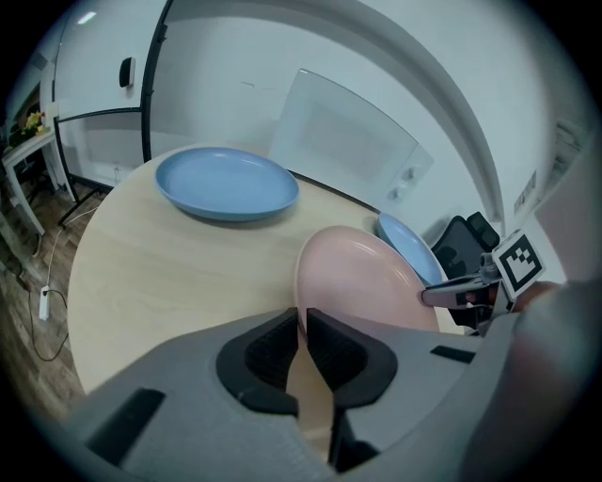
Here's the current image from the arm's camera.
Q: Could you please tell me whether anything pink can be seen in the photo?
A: Yes, there is a pink plate in the photo.
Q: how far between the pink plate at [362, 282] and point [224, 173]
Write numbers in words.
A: thirty-one centimetres
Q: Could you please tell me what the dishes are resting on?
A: They are resting on a light wooden table with a rounded edge.
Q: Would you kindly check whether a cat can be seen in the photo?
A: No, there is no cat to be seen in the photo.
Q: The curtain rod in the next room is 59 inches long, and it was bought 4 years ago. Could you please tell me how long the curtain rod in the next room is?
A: 59 inches.
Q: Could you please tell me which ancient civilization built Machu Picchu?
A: Machu Picchu was built by the Inca civilization.
